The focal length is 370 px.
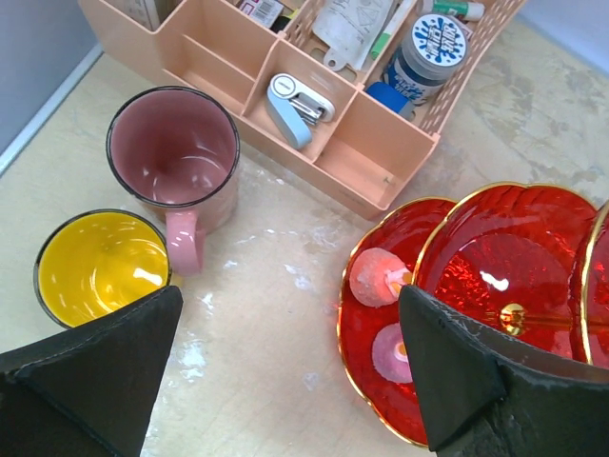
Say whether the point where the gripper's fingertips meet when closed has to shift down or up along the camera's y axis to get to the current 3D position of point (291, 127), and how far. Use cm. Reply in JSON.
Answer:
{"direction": "up", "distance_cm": 12.1}

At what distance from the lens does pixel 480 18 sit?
403 mm

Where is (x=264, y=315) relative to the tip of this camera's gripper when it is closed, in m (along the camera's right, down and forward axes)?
(-0.035, 0.055, 0.205)

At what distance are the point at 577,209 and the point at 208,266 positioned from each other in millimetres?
306

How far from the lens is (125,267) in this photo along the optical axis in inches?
13.05

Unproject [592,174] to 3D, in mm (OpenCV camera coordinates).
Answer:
(359, -72, 464)

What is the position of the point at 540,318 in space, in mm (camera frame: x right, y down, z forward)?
(166, 62, 262)

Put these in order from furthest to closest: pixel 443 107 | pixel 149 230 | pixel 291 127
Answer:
pixel 443 107, pixel 291 127, pixel 149 230

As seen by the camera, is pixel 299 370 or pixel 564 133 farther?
pixel 564 133

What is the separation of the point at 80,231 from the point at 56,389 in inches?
9.13

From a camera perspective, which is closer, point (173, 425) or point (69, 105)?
point (173, 425)

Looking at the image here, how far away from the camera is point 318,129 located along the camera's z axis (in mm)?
369

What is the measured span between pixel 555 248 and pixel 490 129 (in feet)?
0.747

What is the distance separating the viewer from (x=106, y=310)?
318mm

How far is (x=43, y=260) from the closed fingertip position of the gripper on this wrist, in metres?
0.199

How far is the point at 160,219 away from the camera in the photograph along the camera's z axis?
0.924 feet

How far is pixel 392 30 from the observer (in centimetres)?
40.0

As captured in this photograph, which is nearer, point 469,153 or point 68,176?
point 68,176

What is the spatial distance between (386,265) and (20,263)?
32.6 cm

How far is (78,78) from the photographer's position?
0.375 metres

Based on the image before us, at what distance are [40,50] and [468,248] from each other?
43.2 centimetres

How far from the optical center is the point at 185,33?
1.071 feet

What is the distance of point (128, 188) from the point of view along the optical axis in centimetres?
23.6

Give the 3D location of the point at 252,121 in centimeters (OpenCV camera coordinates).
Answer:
(-5.5, -10.7, 35.9)

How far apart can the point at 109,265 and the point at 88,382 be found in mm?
273

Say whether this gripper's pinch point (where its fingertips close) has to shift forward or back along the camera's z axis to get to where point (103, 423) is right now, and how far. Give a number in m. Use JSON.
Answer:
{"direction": "back", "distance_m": 0.057}

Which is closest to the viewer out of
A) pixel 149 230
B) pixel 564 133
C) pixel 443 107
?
pixel 149 230
